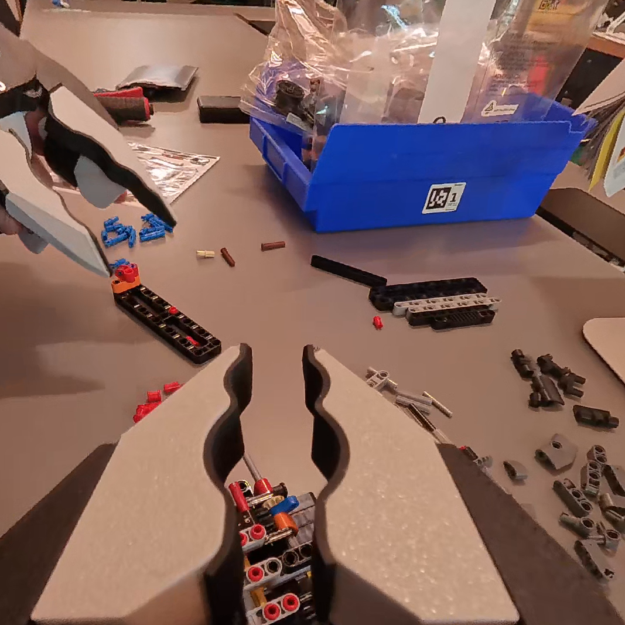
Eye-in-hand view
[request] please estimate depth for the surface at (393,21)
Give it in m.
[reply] It's 0.418 m away.
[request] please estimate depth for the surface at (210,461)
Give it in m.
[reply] It's 0.085 m away.
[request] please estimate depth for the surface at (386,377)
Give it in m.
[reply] It's 0.322 m away.
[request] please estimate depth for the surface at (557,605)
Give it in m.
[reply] It's 0.062 m away.
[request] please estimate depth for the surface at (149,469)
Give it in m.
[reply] It's 0.081 m away.
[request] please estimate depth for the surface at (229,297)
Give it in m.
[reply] It's 0.389 m away.
